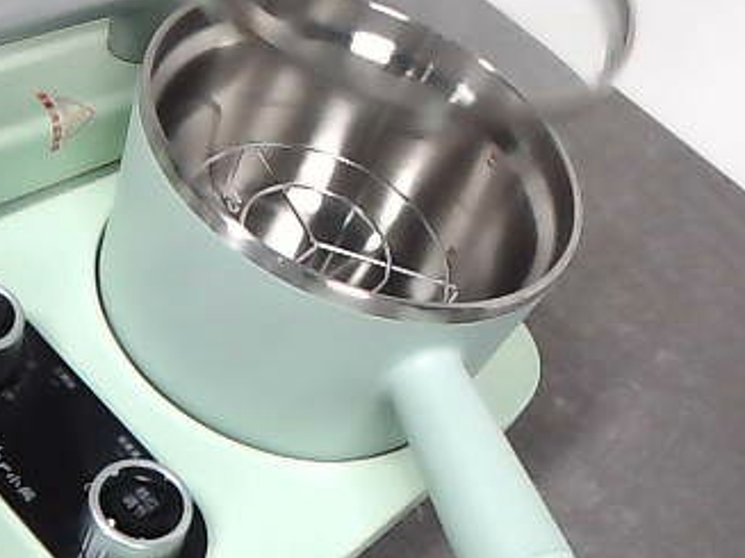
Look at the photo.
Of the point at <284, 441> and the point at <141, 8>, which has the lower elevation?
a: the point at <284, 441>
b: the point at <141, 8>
a
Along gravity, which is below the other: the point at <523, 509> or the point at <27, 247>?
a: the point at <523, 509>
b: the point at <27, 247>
b
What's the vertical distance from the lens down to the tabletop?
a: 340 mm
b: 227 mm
a
